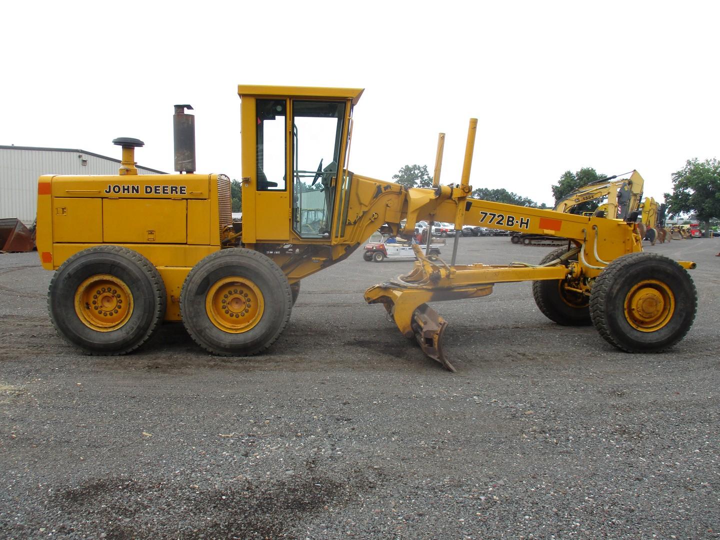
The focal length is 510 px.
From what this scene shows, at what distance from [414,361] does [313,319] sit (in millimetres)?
2720

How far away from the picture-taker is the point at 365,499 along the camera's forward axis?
2938 millimetres

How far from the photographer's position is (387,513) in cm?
281

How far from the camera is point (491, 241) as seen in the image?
37.4m

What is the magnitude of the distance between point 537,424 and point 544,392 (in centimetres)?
74

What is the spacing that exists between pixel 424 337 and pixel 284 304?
5.14 feet

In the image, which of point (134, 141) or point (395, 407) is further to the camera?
point (134, 141)

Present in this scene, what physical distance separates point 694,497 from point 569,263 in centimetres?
458

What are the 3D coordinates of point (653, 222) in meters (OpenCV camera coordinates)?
(16.68, -2.68, 29.22)

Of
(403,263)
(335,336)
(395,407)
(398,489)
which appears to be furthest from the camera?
(403,263)

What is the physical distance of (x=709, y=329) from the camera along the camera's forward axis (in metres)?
7.23

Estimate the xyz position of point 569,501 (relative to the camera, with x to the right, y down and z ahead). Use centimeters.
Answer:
(119, 131, 292)

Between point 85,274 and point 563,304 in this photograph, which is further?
point 563,304

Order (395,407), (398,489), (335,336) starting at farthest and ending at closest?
(335,336) > (395,407) > (398,489)

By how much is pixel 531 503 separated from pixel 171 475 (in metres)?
2.14

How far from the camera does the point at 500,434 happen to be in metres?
3.74

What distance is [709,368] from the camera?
5.36m

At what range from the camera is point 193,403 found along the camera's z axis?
4.30 metres

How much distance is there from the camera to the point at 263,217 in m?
6.07

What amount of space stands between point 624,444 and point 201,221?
192 inches

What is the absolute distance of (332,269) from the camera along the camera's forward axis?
16.6 meters

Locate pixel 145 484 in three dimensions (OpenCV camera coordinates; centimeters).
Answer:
(-128, 128, 308)

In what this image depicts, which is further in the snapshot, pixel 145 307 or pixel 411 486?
pixel 145 307
